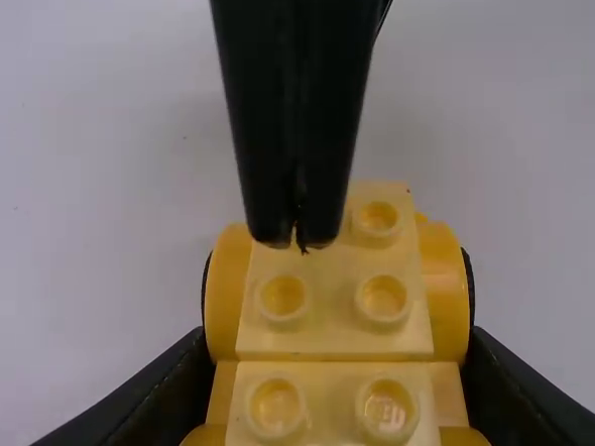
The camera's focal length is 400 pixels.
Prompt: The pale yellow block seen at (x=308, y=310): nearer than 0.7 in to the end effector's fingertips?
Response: no

